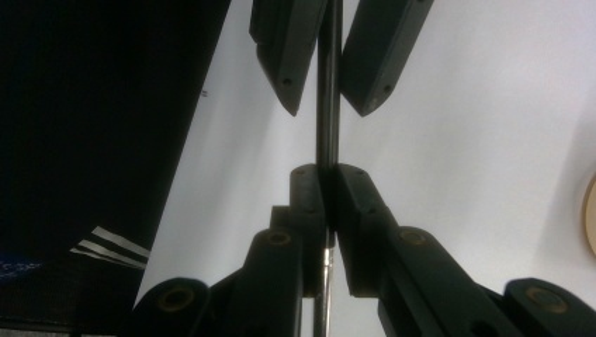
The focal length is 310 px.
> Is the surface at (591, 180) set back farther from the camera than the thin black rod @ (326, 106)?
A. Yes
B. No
A
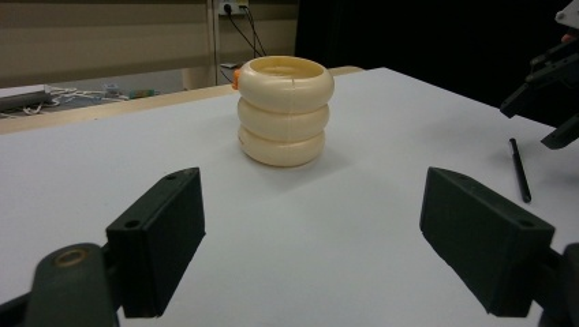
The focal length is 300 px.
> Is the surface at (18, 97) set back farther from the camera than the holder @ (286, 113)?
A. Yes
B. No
A
